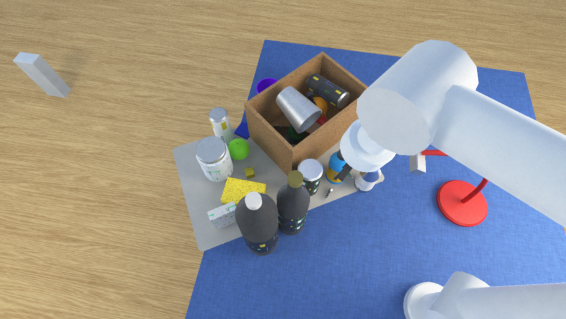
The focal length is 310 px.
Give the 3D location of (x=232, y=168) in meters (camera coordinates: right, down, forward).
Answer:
(-0.150, 0.027, 0.903)

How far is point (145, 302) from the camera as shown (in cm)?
131.3

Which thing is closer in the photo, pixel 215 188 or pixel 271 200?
pixel 271 200

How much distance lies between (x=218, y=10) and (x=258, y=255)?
6.420 feet

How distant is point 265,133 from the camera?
2.751 ft

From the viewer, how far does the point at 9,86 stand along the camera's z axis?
1.857m

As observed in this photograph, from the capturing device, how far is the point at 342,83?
92.4 cm

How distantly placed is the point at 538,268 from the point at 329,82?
743mm

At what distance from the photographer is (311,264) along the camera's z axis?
0.800 m

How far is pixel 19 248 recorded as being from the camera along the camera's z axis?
1414 mm

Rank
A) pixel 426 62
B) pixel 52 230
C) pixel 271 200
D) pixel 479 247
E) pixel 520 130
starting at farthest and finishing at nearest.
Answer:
pixel 52 230 → pixel 479 247 → pixel 271 200 → pixel 426 62 → pixel 520 130

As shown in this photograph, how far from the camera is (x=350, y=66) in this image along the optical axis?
112.2 centimetres

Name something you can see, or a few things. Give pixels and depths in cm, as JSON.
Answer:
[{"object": "jar", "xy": [214, 158], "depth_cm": 79.6}, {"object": "box", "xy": [223, 215], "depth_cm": 76.9}, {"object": "tile", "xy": [242, 130], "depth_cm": 97.7}, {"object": "can", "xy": [311, 174], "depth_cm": 78.4}]

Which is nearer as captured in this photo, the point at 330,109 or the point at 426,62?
the point at 426,62

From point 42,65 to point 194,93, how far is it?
789 mm

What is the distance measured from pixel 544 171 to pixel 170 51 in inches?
83.00

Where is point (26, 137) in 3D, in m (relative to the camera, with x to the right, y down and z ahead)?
(-1.424, -0.124, 1.692)

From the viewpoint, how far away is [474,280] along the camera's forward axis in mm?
593
